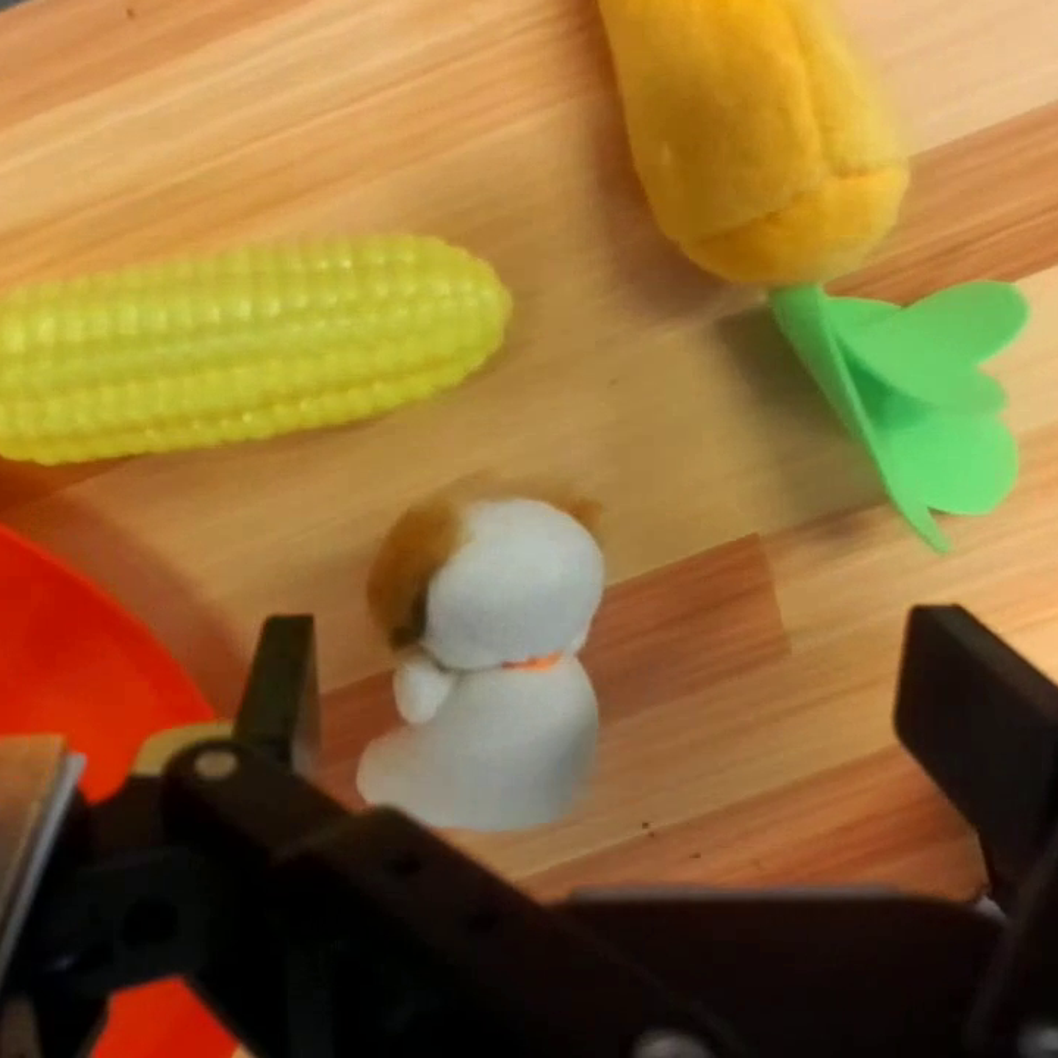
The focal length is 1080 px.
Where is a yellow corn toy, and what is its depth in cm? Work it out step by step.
Position in the image: (276, 340)
Opposite edges: (212, 257), (241, 440)
Size in pixels = √((241 − 212)² + (440 − 257)²) = 185 px
Actual size ≈ 3.0 cm
Depth = focal length × actual size ÷ size in pixels = 1080 × 3.0 ÷ 185 = 17.5 cm
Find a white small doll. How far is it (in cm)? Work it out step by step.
Position in the image: (485, 585)
Opposite edges: (472, 830), (493, 498)
Size in pixels = √((493 − 472)² + (830 − 498)²) = 333 px
Actual size ≈ 5.9 cm
Depth = focal length × actual size ÷ size in pixels = 1080 × 5.9 ÷ 333 = 19.1 cm
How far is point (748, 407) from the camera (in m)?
0.206
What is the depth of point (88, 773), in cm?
22.4
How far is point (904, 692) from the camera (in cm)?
16.1
